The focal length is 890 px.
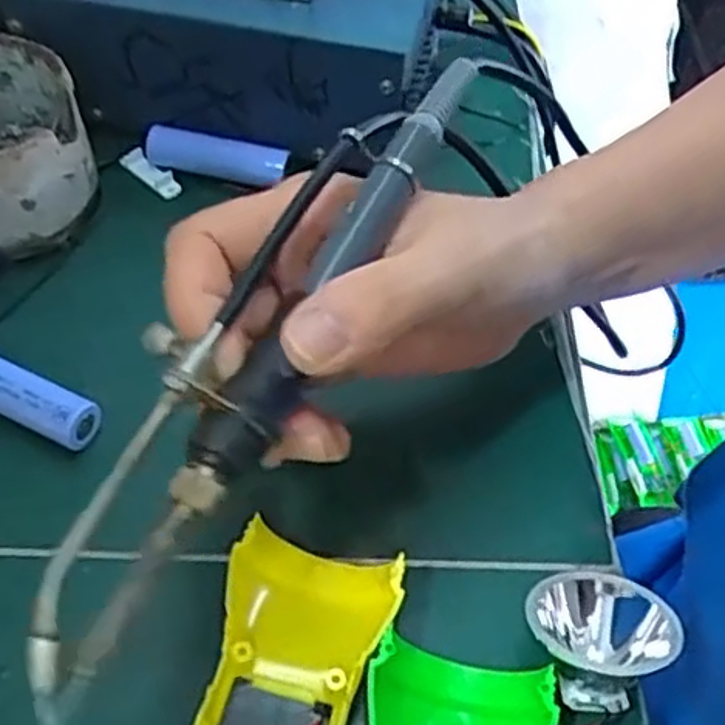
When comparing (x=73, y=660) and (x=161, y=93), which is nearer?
(x=73, y=660)

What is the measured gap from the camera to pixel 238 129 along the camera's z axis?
0.40m

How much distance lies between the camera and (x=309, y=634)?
0.28 m

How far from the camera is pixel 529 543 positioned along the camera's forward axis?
0.31 m

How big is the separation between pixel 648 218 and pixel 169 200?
20.8 centimetres

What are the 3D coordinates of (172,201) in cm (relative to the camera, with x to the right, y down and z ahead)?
(-8.5, -7.2, 40.0)

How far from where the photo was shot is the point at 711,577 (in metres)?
0.25

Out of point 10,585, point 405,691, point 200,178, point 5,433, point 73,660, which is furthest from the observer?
point 200,178

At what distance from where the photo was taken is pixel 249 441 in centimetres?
22.1

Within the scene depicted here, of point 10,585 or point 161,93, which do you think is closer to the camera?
point 10,585

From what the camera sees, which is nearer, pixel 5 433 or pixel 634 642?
pixel 634 642

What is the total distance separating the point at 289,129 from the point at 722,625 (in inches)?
10.32

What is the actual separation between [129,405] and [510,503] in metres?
0.15

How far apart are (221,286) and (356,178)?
0.05 m

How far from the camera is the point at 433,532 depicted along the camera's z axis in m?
0.31

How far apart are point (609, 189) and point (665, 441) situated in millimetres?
857

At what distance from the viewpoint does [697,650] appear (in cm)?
25.4

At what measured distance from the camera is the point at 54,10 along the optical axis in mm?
377

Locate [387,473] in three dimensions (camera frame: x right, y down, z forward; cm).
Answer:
(0.9, 4.0, 32.1)

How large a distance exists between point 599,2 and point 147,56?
1.703 feet

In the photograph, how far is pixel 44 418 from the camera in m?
0.31

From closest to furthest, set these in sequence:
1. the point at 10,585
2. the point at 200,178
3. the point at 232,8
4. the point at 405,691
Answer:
the point at 405,691 < the point at 10,585 < the point at 232,8 < the point at 200,178

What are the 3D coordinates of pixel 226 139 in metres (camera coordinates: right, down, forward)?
(-0.061, -0.100, 0.401)
